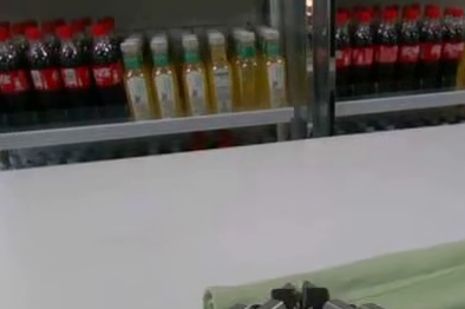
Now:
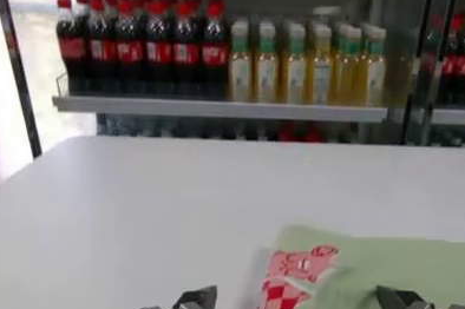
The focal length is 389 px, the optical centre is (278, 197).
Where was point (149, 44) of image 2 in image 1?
[33, 72]
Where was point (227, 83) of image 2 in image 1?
[126, 102]
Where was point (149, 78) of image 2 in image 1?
[39, 107]
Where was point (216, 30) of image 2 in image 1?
[104, 49]
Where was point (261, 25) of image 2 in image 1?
[153, 39]
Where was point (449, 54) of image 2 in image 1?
[343, 48]
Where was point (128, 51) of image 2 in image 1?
[9, 82]
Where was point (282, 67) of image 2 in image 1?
[181, 80]
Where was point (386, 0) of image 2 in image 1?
[279, 2]
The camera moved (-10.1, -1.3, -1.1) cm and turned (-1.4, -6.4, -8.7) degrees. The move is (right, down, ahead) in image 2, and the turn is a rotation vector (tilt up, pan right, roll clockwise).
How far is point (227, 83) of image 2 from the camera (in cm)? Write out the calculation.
Same point in image 1: (126, 102)
Lens distortion: small
Corrected for the turn = (126, 102) rotated by (1.4, 6.4, 8.7) degrees = (189, 77)
Parallax in x = 189 − 227 = -38 px
Pixels from centre = 189 − 278 = -89 px
Depth = (focal length × move right − pixels from centre × move ahead) / parallax = (389 × (-10.1) − (-89) × (-1.1)) / (-38) = (-3928.9 − 97.9) / (-38) = -4026.8 / (-38) = 106.0 cm
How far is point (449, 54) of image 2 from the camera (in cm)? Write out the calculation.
Same point in image 1: (343, 48)
Lens distortion: small
Corrected for the turn = (343, 48) rotated by (1.4, 6.4, 8.7) degrees = (413, 48)
Parallax in x = 413 − 449 = -36 px
Pixels from centre = 413 − 278 = 135 px
Depth = (focal length × move right − pixels from centre × move ahead) / parallax = (389 × (-10.1) − 135 × (-1.1)) / (-36) = (-3928.9 − (-148.5)) / (-36) = -3780.4 / (-36) = 105.0 cm
